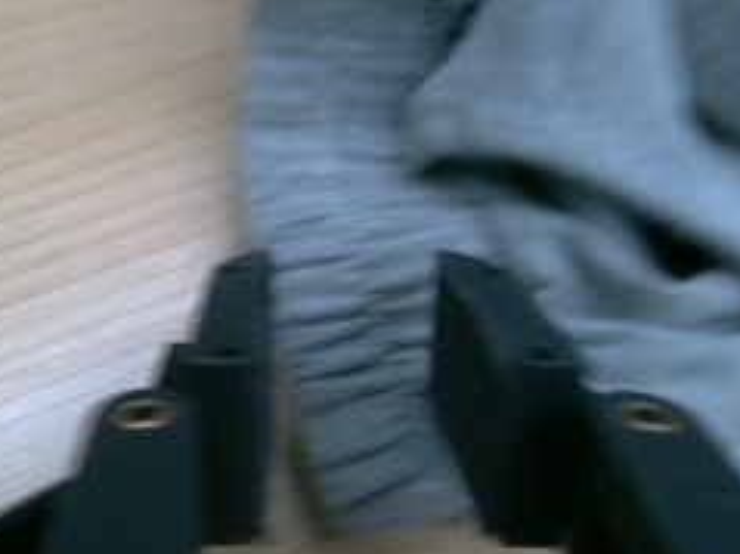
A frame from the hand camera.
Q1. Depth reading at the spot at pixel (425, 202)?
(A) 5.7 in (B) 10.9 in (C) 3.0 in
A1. A

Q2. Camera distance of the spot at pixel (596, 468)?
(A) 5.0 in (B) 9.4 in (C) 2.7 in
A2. C

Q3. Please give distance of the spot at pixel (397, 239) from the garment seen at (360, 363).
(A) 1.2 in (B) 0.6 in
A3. A

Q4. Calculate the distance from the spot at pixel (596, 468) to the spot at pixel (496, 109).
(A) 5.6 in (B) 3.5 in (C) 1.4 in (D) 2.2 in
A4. B

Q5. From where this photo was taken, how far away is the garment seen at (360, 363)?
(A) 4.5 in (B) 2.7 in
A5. A

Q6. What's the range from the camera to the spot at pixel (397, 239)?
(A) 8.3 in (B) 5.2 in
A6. B

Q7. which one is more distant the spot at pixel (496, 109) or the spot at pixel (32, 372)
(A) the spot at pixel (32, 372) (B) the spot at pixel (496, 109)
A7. B

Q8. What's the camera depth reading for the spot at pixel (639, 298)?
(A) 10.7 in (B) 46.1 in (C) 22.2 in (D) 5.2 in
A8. D

